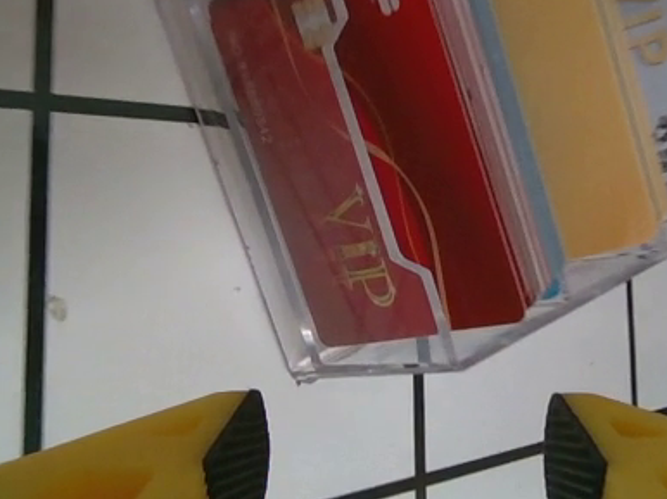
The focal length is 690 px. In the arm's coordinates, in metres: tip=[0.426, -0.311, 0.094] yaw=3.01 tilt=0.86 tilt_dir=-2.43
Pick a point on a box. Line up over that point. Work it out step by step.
Box: at (299, 344)
Going straight down, the gripper lands at: (187, 359)
Gap right in the picture ≈ 0.029 m
Gap up in the picture ≈ 0.002 m
Picture right, in the arm's axes = (cos(yaw), sin(yaw)) = (cos(3.01), sin(3.01)) = (-0.991, 0.131)
Picture up, in the arm's axes = (-sin(yaw), cos(yaw)) = (-0.131, -0.991)
Move = gap right * picture right + gap up * picture up = 0.029 * (-0.991, 0.131) + 0.002 * (-0.131, -0.991) = (-0.029, 0.002) m
New position = tip + move = (0.426, -0.311) + (-0.029, 0.002) = (0.397, -0.309) m
Length of the move = sqrt((-0.029)^2 + 0.002^2) = 0.029 m
Lined up before the move (within 0.02 m)? 0.029 >= 0.02, so no
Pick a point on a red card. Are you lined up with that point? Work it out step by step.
Red card: at (365, 137)
Going straight down, the gripper lands at: (187, 359)
Gap right in the picture ≈ 0.022 m
Gap up in the picture ≈ 0.049 m
Picture right, in the arm's axes = (cos(yaw), sin(yaw)) = (cos(3.01), sin(3.01)) = (-0.991, 0.131)
Picture up, in the arm's axes = (-sin(yaw), cos(yaw)) = (-0.131, -0.991)
Move = gap right * picture right + gap up * picture up = 0.022 * (-0.991, 0.131) + 0.049 * (-0.131, -0.991) = (-0.028, -0.046) m
New position = tip + move = (0.426, -0.311) + (-0.028, -0.046) = (0.398, -0.357) m
Length of the move = sqrt((-0.028)^2 + (-0.046)^2) = 0.054 m
Lined up (within 0.02 m)? 0.054 >= 0.02, so no
